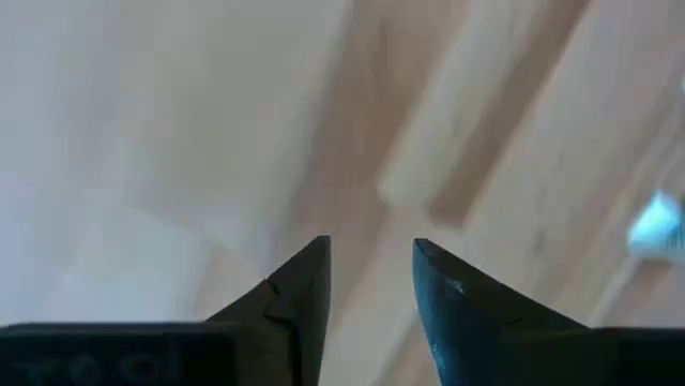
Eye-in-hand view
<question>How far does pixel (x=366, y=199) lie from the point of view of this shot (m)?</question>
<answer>0.148 metres or so.</answer>
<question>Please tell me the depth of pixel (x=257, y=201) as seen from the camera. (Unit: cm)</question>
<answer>It's roughly 14.5 centimetres from the lens.</answer>
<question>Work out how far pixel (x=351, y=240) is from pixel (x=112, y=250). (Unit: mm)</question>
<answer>About 102 millimetres.</answer>
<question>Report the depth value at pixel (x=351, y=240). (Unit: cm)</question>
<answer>The depth is 15.2 centimetres.</answer>
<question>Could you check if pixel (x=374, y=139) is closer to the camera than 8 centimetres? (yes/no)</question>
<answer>no</answer>
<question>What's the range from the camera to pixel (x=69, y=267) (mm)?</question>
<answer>146 millimetres, roughly.</answer>
